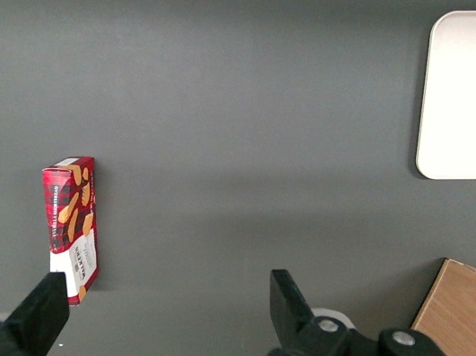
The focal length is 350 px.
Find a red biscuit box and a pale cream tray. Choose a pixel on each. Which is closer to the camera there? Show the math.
Red biscuit box: at (73, 227), depth ≈ 47.7 cm
Pale cream tray: at (449, 95), depth ≈ 53.6 cm
Depths: 47.7 < 53.6
Closer: red biscuit box
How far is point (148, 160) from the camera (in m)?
0.545
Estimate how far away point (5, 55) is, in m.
0.518
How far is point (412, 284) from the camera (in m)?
0.583
